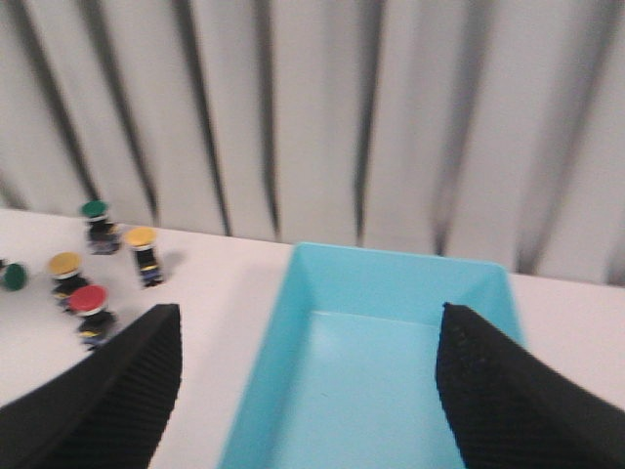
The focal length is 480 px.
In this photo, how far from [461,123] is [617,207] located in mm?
219

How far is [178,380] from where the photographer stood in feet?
0.375

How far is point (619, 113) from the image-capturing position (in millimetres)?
535

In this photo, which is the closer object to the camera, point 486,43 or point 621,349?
point 486,43

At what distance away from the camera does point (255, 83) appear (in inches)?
23.71

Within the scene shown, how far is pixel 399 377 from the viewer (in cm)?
53.8

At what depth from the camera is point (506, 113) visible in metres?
0.553

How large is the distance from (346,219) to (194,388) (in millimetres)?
308

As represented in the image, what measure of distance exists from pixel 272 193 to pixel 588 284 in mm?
459

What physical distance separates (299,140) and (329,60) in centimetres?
11.3

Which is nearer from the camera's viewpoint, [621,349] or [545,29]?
[545,29]

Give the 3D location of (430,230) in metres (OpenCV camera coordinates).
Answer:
(0.175, 0.010, 0.696)

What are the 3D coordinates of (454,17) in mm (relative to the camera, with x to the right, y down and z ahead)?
(156, -221, 520)

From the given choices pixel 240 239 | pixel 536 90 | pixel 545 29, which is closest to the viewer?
pixel 545 29

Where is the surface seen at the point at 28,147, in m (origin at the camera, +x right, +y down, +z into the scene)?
(-0.425, -0.115, 0.736)

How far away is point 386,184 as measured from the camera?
64.0cm

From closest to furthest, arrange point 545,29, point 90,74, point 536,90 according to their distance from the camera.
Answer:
1. point 545,29
2. point 536,90
3. point 90,74

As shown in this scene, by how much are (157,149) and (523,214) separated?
51.1 centimetres

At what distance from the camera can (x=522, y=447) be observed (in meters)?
0.078

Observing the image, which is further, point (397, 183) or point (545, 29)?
point (397, 183)

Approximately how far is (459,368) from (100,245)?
70.5 cm

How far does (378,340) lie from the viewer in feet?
1.901

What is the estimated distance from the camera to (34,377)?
0.542 m
